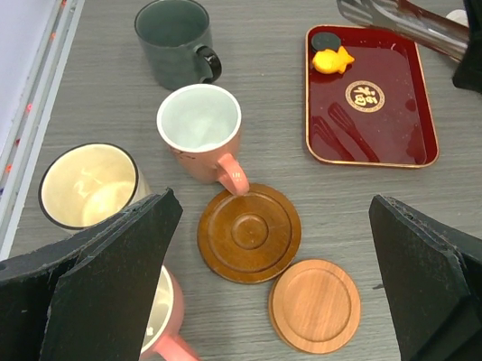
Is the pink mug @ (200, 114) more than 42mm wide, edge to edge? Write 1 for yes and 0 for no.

1

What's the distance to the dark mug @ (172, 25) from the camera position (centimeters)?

About 46.8cm

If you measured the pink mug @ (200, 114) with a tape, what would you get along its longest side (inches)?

About 4.3in

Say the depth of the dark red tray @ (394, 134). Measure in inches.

About 18.4in

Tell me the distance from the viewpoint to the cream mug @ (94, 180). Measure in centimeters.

About 36.6cm

